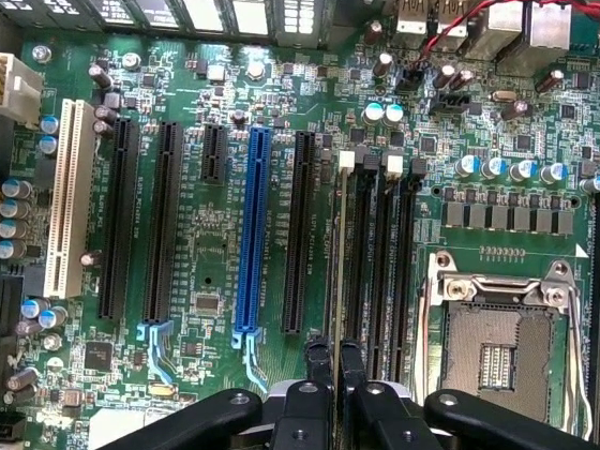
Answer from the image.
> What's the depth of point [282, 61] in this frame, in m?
0.201 metres
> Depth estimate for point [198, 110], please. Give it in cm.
19.8 centimetres
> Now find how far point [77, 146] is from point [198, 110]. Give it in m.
0.055 metres
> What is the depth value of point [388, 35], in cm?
19.8 centimetres
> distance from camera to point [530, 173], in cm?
19.1 centimetres
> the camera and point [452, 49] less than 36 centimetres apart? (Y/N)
Y
